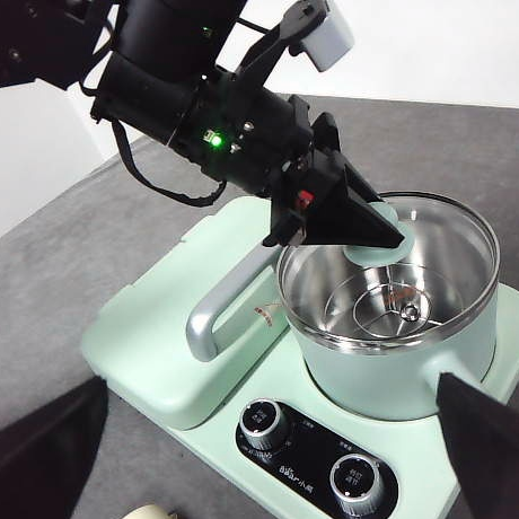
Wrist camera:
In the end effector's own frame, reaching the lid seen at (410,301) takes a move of 104 millimetres to the right, 90 millimetres down and 245 millimetres forward.
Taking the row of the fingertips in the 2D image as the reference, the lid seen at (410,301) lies above it.
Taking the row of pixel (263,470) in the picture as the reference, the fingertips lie above it.
